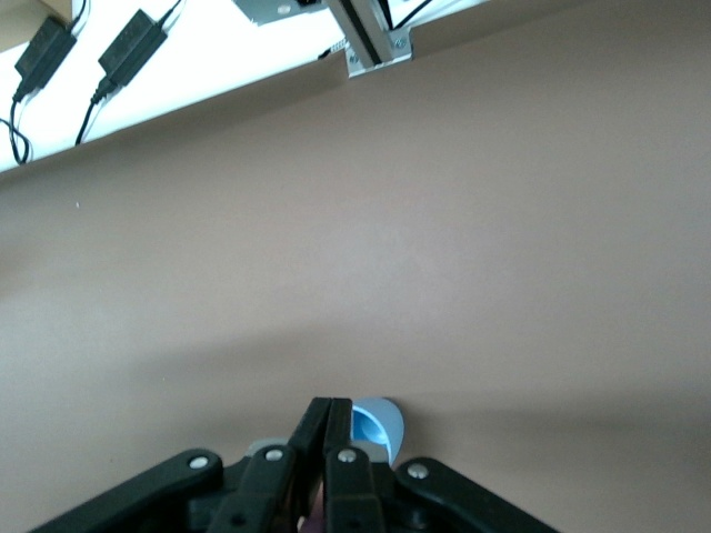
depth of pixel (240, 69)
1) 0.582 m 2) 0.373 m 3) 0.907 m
1) 0.582 m
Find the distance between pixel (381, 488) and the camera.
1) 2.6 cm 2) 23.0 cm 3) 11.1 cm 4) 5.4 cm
3) 11.1 cm
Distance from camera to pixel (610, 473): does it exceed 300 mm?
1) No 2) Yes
2) Yes
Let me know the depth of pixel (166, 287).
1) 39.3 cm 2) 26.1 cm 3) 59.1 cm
3) 59.1 cm
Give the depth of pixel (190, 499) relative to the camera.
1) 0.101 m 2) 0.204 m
1) 0.101 m
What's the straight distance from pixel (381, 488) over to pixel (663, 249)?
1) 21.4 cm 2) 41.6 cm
2) 41.6 cm
